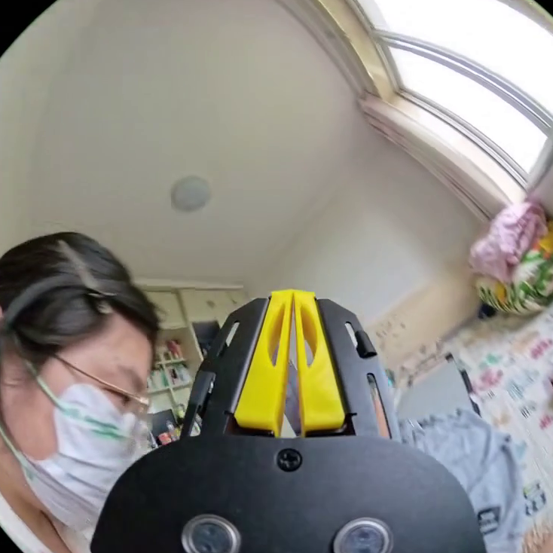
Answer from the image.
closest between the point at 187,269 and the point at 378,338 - The point at 378,338
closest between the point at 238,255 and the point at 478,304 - The point at 478,304
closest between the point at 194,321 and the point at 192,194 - The point at 192,194
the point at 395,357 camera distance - 2.1 m
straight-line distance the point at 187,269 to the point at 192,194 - 1.3 m
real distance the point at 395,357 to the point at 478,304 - 1.1 m
